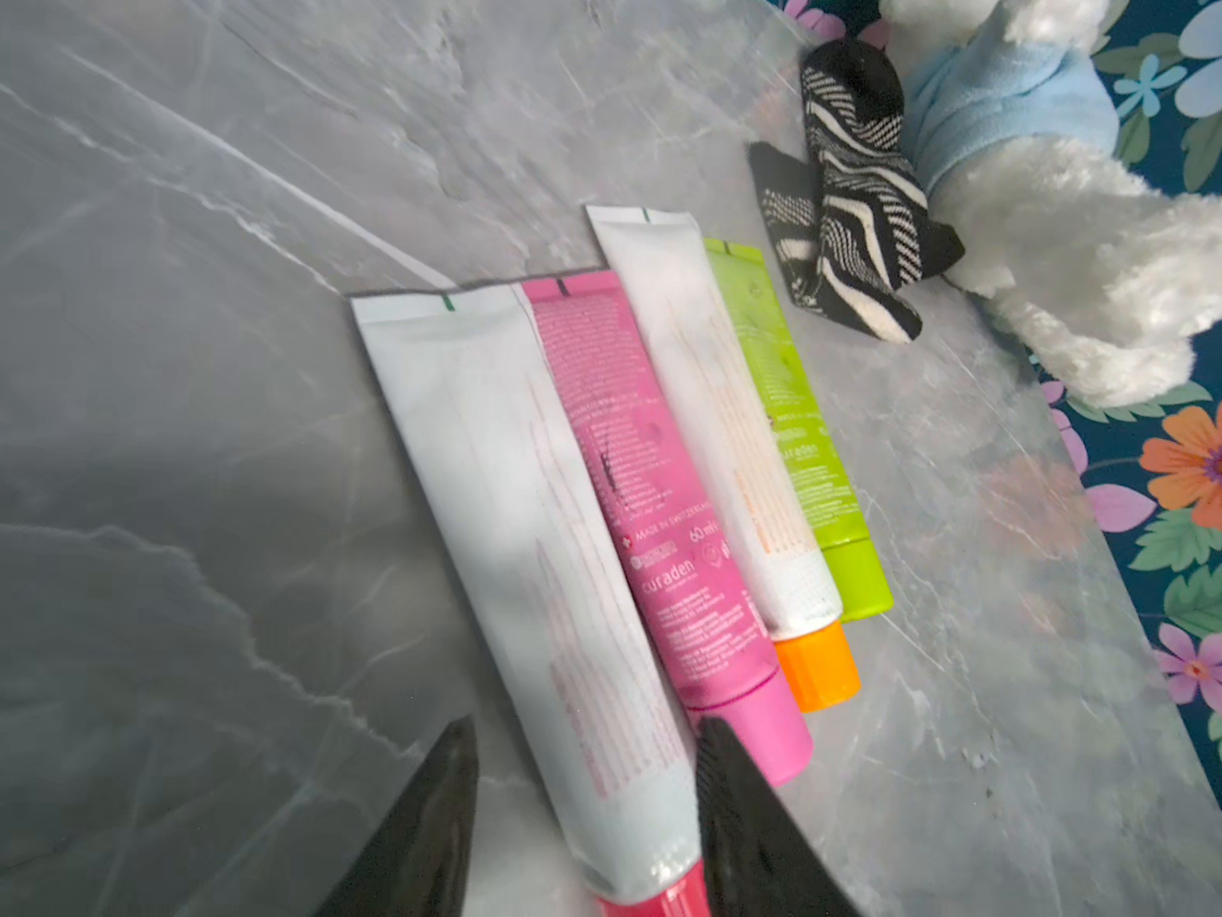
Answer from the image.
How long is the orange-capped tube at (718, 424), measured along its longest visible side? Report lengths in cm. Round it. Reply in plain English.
That's around 17cm.
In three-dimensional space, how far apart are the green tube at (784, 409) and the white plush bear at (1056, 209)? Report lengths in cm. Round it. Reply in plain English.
Roughly 22cm in a straight line.
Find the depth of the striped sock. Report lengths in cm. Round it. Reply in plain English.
Somewhere near 27cm.
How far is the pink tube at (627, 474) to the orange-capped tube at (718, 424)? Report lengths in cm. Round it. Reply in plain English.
It's about 4cm.
